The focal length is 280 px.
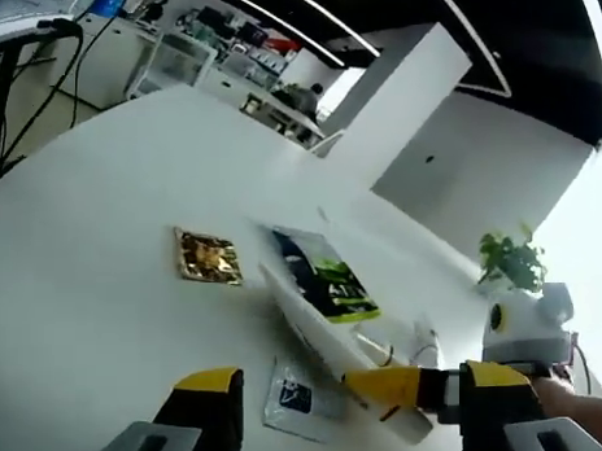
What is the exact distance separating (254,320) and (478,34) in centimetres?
328.2

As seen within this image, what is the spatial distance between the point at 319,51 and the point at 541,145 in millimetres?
4765

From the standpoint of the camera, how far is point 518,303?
0.162 metres

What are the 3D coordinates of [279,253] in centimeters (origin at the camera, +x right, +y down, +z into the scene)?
(-2.5, 3.2, 31.9)

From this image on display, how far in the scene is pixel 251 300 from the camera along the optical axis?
0.758 feet

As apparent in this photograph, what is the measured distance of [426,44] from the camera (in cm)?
225.4

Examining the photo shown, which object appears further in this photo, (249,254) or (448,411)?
(249,254)

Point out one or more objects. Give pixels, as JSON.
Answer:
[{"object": "tube", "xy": [319, 319]}, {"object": "table", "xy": [86, 306]}]

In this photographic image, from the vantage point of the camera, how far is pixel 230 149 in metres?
0.523

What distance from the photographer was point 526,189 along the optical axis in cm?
210.0

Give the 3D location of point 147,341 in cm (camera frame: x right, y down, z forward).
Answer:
(-10.0, 6.9, 14.1)

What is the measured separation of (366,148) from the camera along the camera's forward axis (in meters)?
2.861

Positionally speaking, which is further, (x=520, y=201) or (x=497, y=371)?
(x=520, y=201)

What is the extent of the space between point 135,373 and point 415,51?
10.387 ft

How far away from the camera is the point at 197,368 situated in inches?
5.82

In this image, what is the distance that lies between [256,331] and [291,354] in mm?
33

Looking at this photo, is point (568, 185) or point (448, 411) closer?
point (448, 411)

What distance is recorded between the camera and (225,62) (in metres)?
3.213
